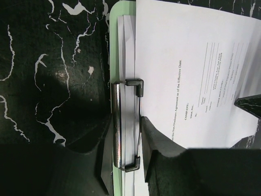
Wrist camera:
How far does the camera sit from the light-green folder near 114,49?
Looks like 0.134 m.

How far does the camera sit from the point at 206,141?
Looks like 0.264 m.

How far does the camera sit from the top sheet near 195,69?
Looks like 0.206 m.

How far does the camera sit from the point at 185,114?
Looks like 0.214 m.

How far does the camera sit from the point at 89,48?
Looks like 0.133 m.

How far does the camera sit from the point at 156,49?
Looks like 0.160 m.

